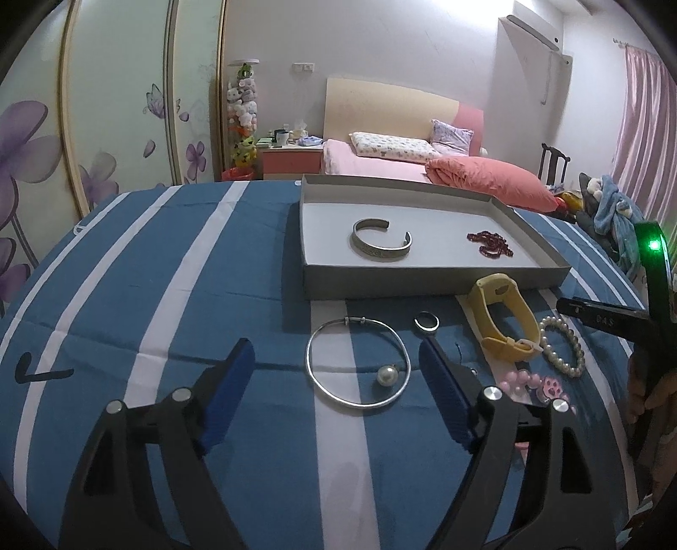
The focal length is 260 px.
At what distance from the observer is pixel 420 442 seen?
124mm

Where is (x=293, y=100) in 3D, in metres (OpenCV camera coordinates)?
(-0.363, -1.447, 1.768)

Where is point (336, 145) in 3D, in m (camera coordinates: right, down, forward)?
(-0.007, -1.010, 1.840)

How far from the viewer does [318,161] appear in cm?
181.8

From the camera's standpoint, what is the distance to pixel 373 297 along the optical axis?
21.2 cm

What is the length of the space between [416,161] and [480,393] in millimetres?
1935

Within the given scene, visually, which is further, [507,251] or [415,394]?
[507,251]

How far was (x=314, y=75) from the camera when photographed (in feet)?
5.393

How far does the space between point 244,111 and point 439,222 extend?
75.88 inches

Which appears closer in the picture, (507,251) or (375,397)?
(375,397)

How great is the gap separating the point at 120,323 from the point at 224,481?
0.508 ft

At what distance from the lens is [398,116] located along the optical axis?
73.40 inches

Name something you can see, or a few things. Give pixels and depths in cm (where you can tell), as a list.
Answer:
- thin silver bangle (315, 372)
- flowered wardrobe (106, 127)
- yellow watch strap (504, 322): 20.3 cm
- pearl bracelet (563, 345)
- pink quilt (487, 182): 106.6 cm
- nightstand (290, 163): 181.0 cm

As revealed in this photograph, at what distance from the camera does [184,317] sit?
0.583ft

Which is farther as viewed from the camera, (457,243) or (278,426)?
(457,243)

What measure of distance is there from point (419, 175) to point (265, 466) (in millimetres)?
1672

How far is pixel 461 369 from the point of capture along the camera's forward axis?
83mm

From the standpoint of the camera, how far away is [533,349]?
15.6 centimetres
